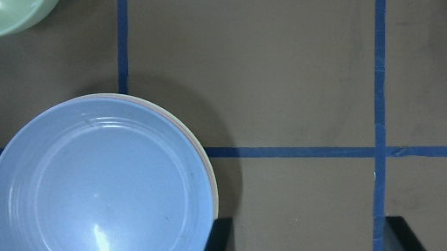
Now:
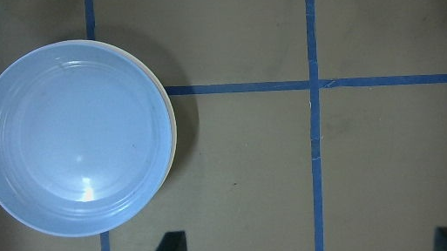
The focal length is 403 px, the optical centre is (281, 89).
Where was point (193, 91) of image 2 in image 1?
[238, 153]
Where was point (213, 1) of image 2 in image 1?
[266, 50]
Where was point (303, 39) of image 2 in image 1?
[370, 99]
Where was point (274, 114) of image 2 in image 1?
[332, 185]
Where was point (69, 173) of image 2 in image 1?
[90, 244]
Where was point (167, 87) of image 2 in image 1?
[208, 149]
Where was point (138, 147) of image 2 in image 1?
[171, 218]
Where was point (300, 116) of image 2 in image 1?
[362, 189]
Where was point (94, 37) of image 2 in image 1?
[126, 87]
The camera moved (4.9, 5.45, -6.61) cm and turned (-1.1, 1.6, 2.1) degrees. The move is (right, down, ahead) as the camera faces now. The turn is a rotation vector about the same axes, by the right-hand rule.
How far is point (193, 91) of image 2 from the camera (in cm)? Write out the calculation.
Match in image 1: (238, 153)
Lens distortion: small
Without the rotation = (238, 153) rotated by (1.1, -1.6, -2.1) degrees = (229, 147)
Shift in y = 147 − 91 = 56 px
Pixels from centre = 147 − 89 = 58 px
Depth = (focal length × move down − pixels from centre × move ahead) ÷ shift = (403 × 5.45 − 58 × (-6.61)) ÷ 56 = (2196.35 − (-383.38)) ÷ 56 = 2579.73 ÷ 56 = 46.1 cm
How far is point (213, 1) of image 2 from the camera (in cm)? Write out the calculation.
Match in image 1: (266, 50)
Lens distortion: small
Without the rotation = (266, 50) rotated by (1.1, -1.6, -2.1) degrees = (253, 43)
Shift in y = 43 − 1 = 42 px
Pixels from centre = 43 − 89 = -46 px
Depth = (focal length × move down − pixels from centre × move ahead) ÷ shift = (403 × 5.45 − (-46) × (-6.61)) ÷ 42 = (2196.35 − 304.06) ÷ 42 = 1892.29 ÷ 42 = 45.1 cm
